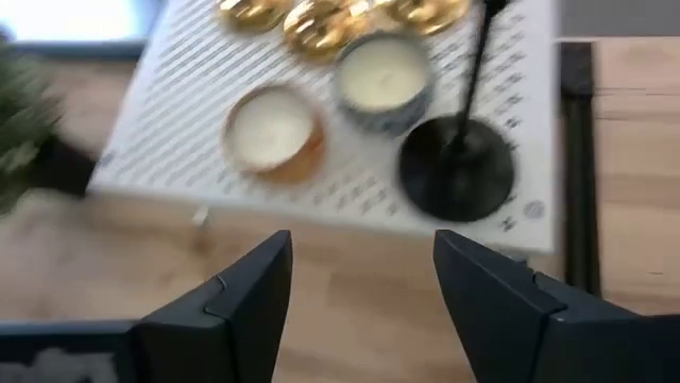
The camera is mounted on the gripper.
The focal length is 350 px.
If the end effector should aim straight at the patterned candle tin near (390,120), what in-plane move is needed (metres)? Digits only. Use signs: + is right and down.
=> [+0.020, -0.023]
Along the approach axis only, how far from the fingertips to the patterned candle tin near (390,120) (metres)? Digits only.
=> 0.108
